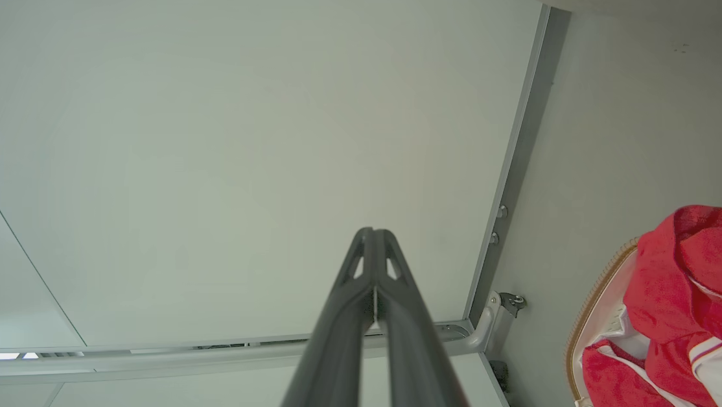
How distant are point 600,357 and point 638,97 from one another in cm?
44.2

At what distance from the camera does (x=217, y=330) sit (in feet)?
3.267

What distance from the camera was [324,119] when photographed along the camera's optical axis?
735 millimetres

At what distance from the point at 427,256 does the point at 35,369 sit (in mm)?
1223

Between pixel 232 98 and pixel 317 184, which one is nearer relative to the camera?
pixel 232 98

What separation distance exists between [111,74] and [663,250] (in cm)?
92.2

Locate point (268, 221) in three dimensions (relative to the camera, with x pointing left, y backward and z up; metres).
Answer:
(0.240, -0.834, -0.047)

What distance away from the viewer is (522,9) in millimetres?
661

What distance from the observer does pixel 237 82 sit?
2.239 ft

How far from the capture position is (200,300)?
93.0 cm

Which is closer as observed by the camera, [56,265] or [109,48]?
[109,48]

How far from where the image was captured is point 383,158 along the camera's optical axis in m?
0.790

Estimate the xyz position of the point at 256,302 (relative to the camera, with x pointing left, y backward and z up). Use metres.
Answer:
(0.321, -0.957, -0.304)

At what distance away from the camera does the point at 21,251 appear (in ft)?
2.555

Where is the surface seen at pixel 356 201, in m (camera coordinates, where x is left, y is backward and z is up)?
(0.010, -0.836, 0.005)

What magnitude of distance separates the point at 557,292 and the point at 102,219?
1.126 m

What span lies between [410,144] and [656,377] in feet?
1.999

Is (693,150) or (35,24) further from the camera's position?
(35,24)

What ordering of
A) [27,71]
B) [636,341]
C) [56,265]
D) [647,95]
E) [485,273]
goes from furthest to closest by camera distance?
[485,273], [56,265], [27,71], [647,95], [636,341]

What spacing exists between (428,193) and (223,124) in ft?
1.693

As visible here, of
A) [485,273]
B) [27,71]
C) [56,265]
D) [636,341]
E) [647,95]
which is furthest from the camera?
[485,273]

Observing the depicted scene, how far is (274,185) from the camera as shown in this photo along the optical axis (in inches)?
31.13

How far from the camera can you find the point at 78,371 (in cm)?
87.5
